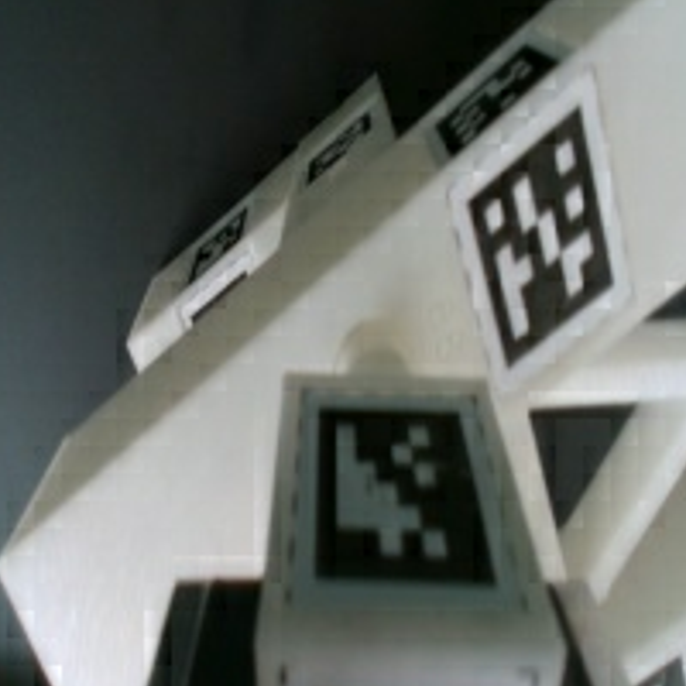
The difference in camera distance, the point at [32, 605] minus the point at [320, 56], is -0.08 meters.
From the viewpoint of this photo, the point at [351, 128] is 0.16 meters away.
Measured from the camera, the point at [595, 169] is 0.09 meters away.
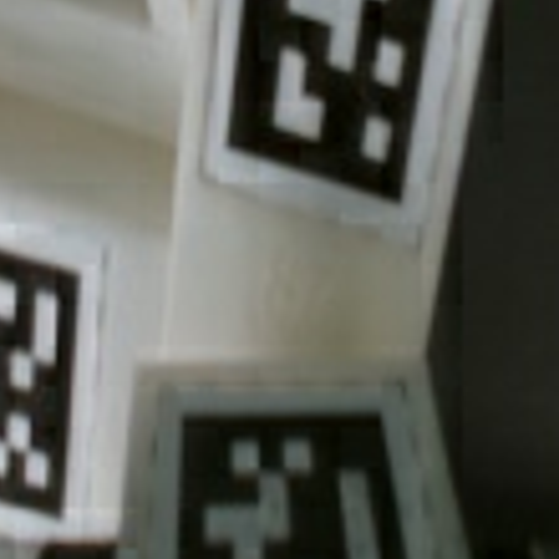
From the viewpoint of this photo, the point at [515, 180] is 0.19 meters away.
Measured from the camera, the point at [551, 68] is 0.19 meters away.
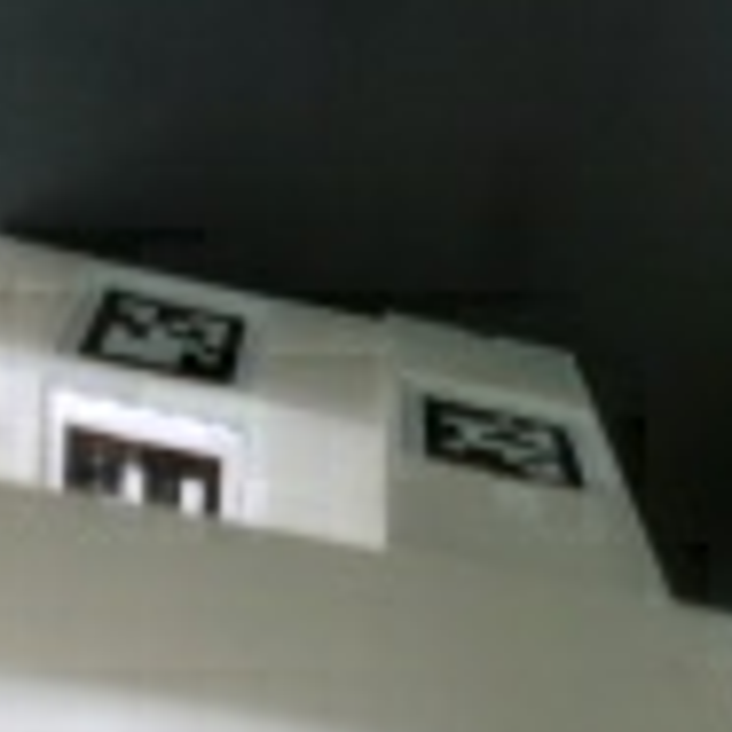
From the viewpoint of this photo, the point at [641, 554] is 0.14 meters away.
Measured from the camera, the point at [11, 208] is 0.19 meters away.
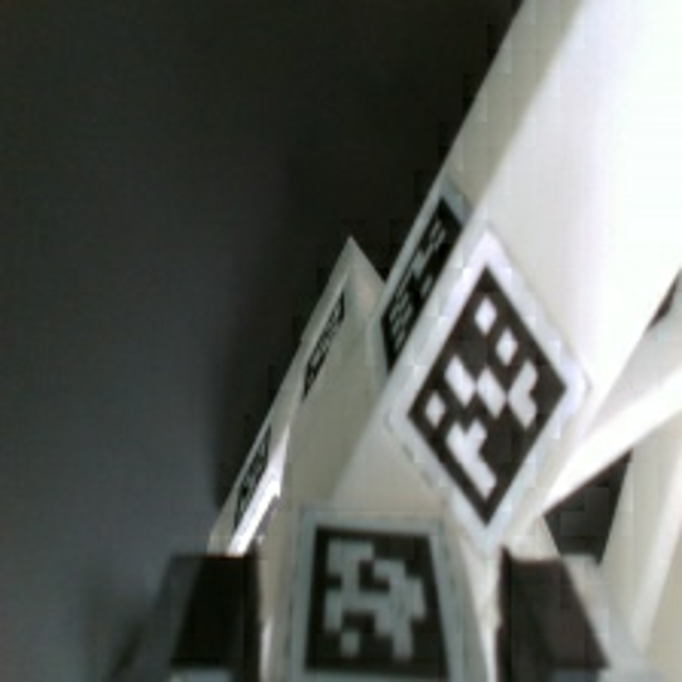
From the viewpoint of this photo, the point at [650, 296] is 0.09 meters away.
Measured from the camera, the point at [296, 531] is 0.08 meters away.
